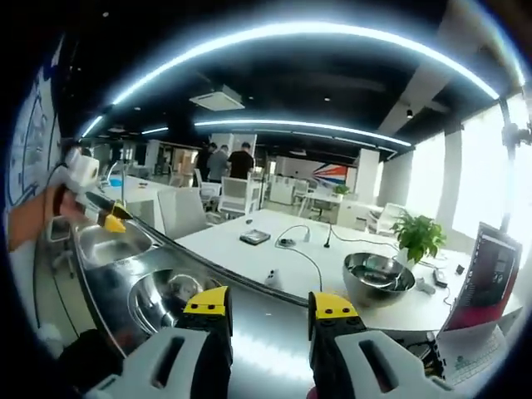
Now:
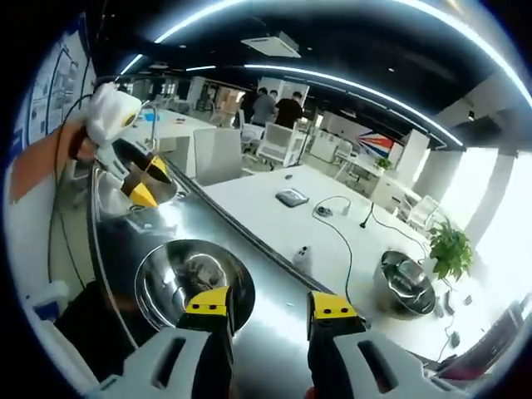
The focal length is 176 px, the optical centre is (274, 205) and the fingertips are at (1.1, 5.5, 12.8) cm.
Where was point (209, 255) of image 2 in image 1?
[188, 275]
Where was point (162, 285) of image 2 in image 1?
[150, 304]
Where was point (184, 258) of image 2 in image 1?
[167, 280]
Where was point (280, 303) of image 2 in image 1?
[258, 315]
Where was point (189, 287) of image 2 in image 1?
[175, 310]
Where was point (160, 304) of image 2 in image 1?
[151, 320]
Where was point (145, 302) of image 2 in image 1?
[137, 314]
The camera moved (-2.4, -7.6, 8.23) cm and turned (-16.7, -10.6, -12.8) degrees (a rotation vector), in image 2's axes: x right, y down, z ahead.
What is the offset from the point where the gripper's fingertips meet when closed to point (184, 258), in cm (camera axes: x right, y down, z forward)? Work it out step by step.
Match in image 1: (167, 280)
Lens distortion: too large to triangulate
Estimated depth ≈ 27.6 cm
Right of the camera ≈ -16.1 cm
Down from the camera ≈ 9.5 cm
Offset = (right, down, depth) - fingertips = (-16.1, 9.5, 27.6) - (1.1, 5.5, 12.8) = (-17.2, 4.0, 14.8) cm
Between the fingers? no
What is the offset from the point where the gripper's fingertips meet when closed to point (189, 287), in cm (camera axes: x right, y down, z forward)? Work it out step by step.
Match in image 1: (175, 310)
Lens distortion: too large to triangulate
Estimated depth ≈ 27.1 cm
Right of the camera ≈ -15.8 cm
Down from the camera ≈ 15.1 cm
Offset = (right, down, depth) - fingertips = (-15.8, 15.1, 27.1) - (1.1, 5.5, 12.8) = (-16.9, 9.6, 14.3) cm
Between the fingers? no
